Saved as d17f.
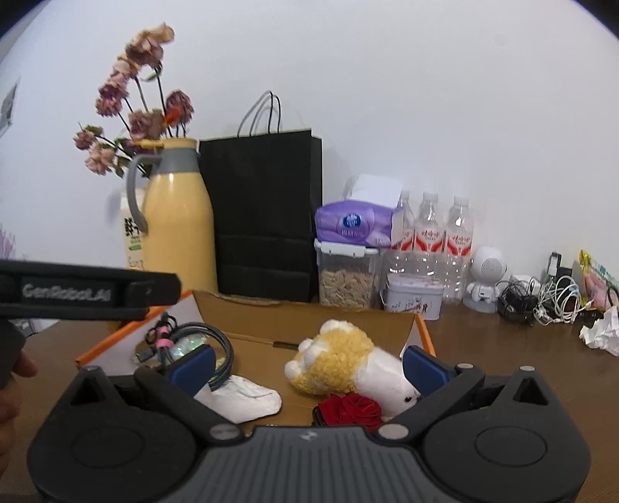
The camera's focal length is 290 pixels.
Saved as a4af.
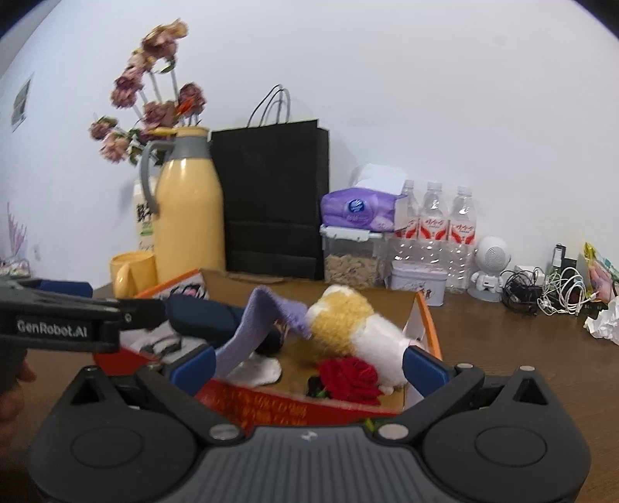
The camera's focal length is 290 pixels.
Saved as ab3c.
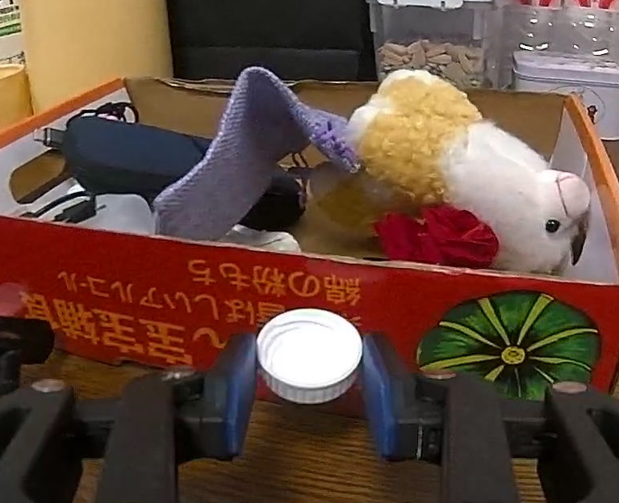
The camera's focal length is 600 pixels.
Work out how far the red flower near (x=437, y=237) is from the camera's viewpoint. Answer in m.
0.234 m

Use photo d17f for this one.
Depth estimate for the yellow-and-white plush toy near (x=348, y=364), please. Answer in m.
0.227 m

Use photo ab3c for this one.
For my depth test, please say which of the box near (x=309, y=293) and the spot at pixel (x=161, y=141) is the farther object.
The spot at pixel (x=161, y=141)

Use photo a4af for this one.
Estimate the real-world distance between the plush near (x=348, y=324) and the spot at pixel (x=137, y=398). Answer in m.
0.186 m

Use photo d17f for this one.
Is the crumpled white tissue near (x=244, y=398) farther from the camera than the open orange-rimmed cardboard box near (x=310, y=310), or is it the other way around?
The open orange-rimmed cardboard box

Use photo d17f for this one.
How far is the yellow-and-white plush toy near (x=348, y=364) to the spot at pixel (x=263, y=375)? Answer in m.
0.147 m

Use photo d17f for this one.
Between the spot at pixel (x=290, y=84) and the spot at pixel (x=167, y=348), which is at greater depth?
The spot at pixel (x=290, y=84)

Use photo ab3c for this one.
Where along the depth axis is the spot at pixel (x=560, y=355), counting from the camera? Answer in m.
0.176 m

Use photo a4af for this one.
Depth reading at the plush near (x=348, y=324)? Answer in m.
0.239 m

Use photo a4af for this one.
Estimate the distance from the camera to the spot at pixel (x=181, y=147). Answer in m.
0.429 m

